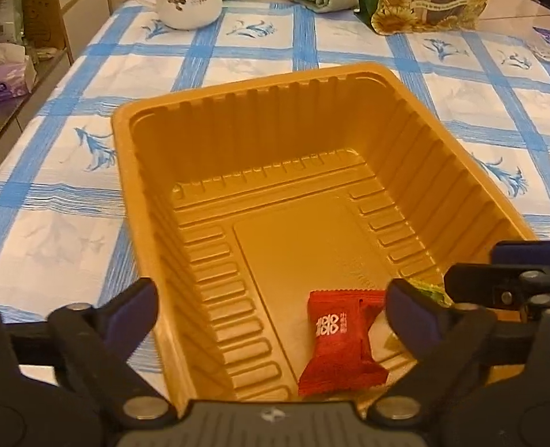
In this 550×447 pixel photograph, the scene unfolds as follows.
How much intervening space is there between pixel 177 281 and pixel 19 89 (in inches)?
35.11

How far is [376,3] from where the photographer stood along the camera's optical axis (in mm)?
457

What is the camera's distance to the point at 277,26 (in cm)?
47.9

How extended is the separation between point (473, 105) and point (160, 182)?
0.322 metres

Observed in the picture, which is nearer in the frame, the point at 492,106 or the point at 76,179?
the point at 76,179

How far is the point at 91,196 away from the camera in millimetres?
307

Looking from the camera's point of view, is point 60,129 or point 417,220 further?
point 60,129

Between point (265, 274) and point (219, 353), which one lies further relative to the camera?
point (265, 274)

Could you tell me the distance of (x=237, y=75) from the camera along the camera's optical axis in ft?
1.347

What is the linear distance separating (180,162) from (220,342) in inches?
5.22

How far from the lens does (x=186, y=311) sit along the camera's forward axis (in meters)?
0.212

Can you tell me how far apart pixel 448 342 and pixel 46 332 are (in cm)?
8.7

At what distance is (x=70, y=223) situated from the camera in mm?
291

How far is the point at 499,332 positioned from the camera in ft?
0.280

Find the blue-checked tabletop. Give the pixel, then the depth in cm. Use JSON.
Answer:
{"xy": [485, 87], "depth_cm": 42.9}

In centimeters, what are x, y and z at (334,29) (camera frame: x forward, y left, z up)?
(48.2, -7.3, 23.5)

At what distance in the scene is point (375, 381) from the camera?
8.52 inches

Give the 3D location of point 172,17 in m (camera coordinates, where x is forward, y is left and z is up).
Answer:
(0.446, 0.120, 0.236)
